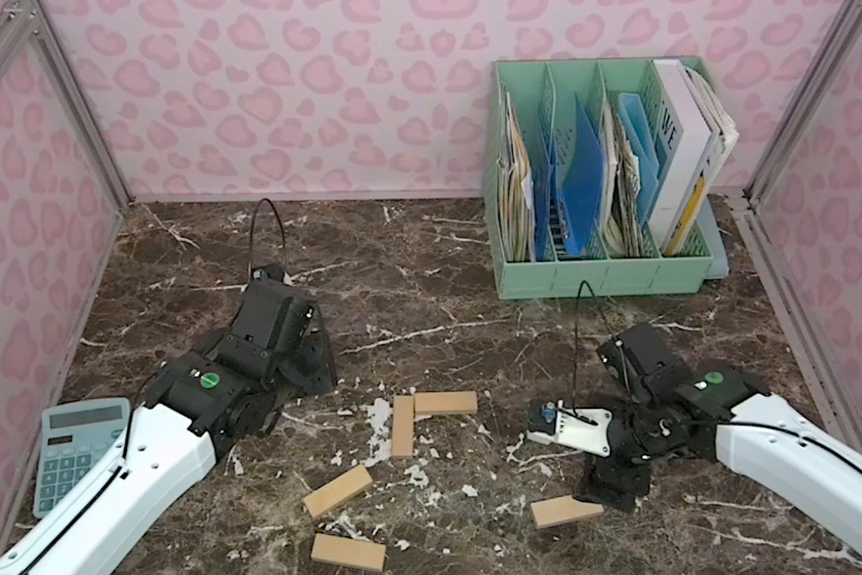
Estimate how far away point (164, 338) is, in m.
1.05
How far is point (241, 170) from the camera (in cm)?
123.1
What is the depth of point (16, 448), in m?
0.97
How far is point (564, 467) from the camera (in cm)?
90.7
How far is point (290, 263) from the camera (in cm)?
114.6
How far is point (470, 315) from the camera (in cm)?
106.7
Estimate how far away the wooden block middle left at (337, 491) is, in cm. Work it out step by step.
Real size ≈ 9.2 cm
Endpoints: (306, 509), (368, 473)
Size in pixels = √((368 - 306)² + (509 - 473)²) = 72 px
Focal length ≈ 660 px
Distance from the camera = focal length × real size / size in pixels = 660 × 9.2 / 72 = 84.3 cm
